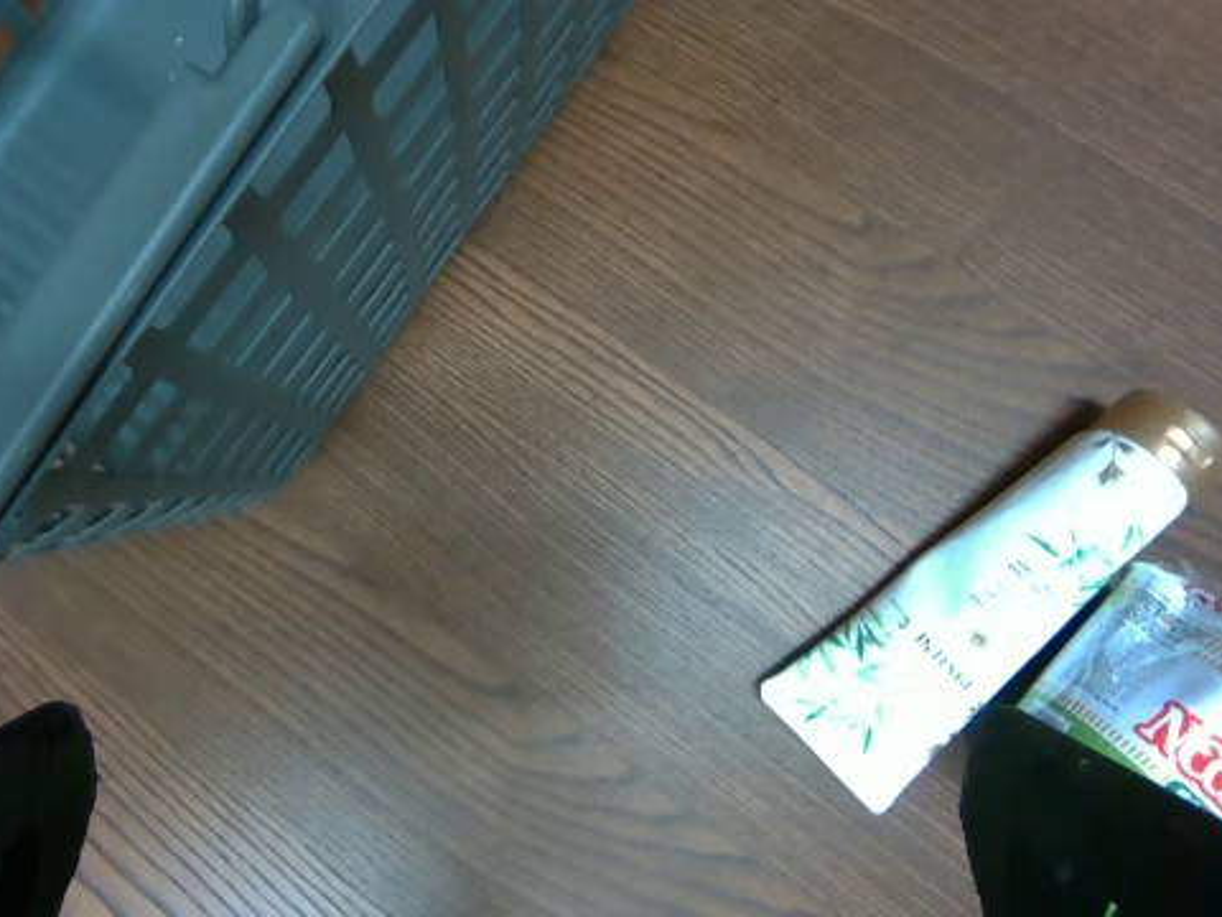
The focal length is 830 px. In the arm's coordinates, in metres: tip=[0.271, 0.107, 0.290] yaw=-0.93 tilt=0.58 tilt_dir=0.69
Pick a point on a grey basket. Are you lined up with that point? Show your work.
Grey basket: pixel (164, 194)
Spot straight below the gripper: (531, 608)
Gap right in the image ~ -0.057 m
Gap up in the image ~ 0.080 m
Image right, in the arm's axes = (cos(yaw), sin(yaw)) = (cos(-0.93), sin(-0.93)) = (0.598, -0.802)
Image up, in the arm's axes = (-sin(yaw), cos(yaw)) = (0.802, 0.598)
Move = gap right * image right + gap up * image up = -0.057 * (0.598, -0.802) + 0.080 * (0.802, 0.598) = (0.030, 0.094) m
Target = tip + move = (0.271, 0.107) + (0.030, 0.094) = (0.301, 0.201) m
Length of the move = sqrt(0.030**2 + 0.094**2) = 0.099 m
Lined up (within 0.02 m)? 0.099 >= 0.02, so no
